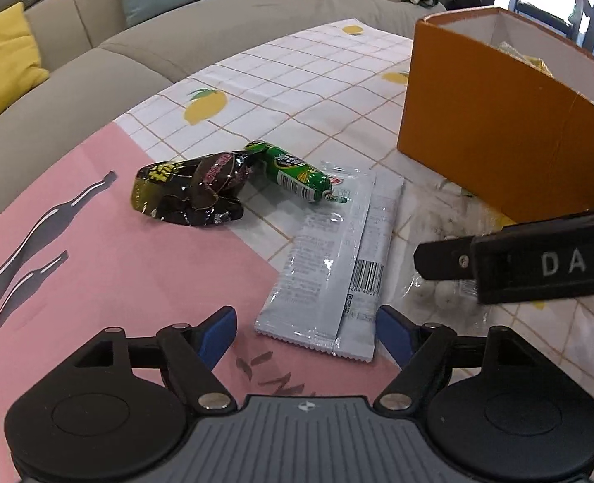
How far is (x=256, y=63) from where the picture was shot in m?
0.37

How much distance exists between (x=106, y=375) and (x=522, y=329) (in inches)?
8.13

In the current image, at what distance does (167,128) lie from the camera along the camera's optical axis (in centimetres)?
28.9

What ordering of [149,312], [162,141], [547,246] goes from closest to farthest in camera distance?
1. [547,246]
2. [149,312]
3. [162,141]

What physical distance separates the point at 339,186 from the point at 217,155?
0.09 m

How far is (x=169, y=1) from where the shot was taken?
0.66 m

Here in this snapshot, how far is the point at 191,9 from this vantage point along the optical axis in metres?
0.62

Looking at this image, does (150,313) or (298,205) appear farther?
(298,205)

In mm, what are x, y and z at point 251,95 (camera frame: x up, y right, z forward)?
(161, -51, 312)

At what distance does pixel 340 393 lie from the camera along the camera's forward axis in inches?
5.55

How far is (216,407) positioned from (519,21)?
0.51 meters

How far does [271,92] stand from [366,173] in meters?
0.17

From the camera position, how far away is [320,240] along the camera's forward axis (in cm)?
19.4

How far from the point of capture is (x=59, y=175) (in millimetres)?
267

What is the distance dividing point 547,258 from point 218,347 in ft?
0.40

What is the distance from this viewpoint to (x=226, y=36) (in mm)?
459

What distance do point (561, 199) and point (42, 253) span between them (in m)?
0.41

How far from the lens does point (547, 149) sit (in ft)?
0.46

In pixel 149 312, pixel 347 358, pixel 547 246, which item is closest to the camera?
pixel 547 246

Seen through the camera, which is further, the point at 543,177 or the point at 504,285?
the point at 543,177

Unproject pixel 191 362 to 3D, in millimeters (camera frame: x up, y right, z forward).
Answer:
(-33, -29, 77)

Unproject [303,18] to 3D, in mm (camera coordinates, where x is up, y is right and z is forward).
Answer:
(449, 10, 505)
